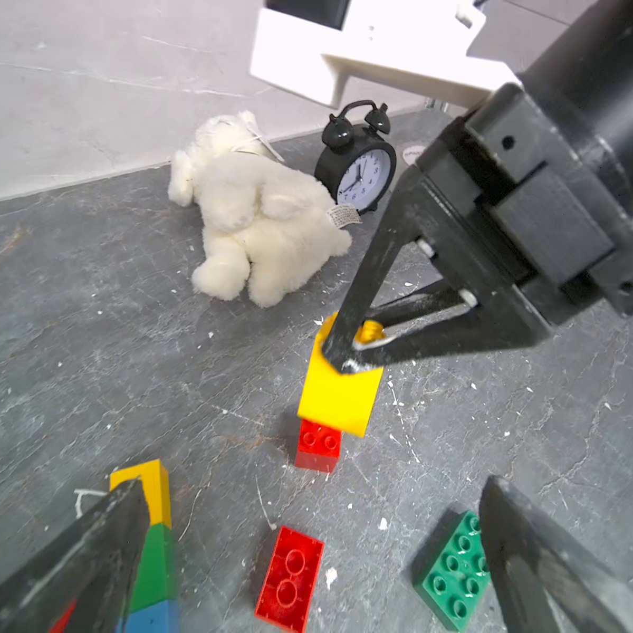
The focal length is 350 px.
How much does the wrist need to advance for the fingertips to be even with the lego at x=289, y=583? I'd say 2.6 inches.
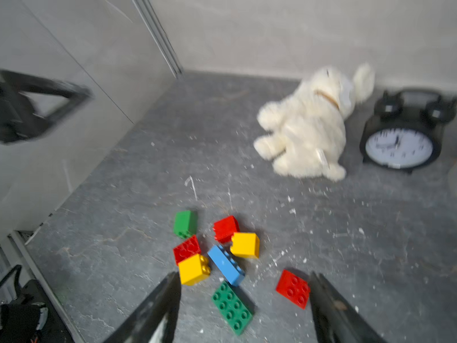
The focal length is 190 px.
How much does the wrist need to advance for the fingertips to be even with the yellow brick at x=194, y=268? I'd say 6.1 inches.
